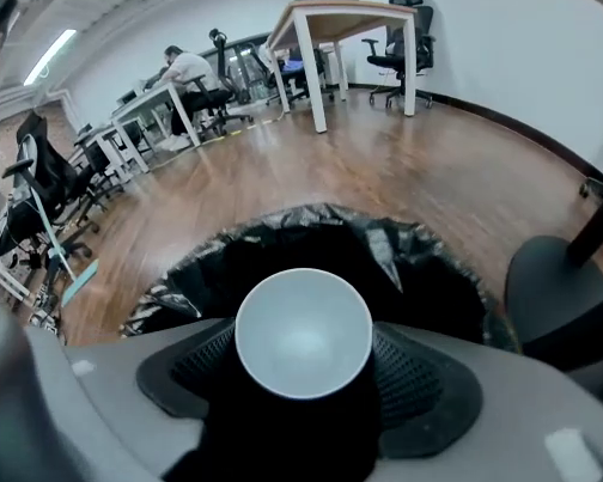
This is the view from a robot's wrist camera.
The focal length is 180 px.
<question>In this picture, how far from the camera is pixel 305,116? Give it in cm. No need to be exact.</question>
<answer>131cm, roughly.</answer>
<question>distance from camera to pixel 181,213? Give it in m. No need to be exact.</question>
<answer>Around 0.67m.</answer>
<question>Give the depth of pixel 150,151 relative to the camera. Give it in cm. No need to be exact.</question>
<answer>About 238cm.</answer>
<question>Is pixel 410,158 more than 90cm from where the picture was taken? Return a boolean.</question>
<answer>false</answer>
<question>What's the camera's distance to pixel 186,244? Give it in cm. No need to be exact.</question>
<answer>Looks like 52cm.</answer>
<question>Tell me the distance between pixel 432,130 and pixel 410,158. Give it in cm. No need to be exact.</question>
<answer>It comes to 42cm.</answer>
